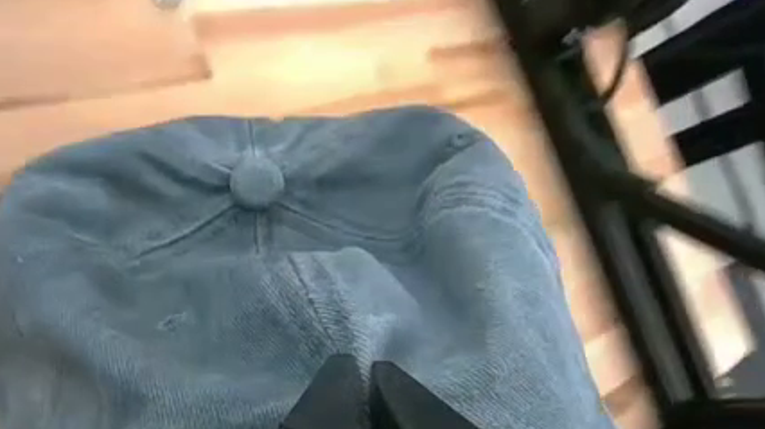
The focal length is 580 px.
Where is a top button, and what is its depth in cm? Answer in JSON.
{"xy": [259, 178], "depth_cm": 16.6}
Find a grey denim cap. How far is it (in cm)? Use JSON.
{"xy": [130, 377], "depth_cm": 12.4}
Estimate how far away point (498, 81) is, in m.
0.52
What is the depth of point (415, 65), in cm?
47.5
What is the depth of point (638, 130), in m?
0.62
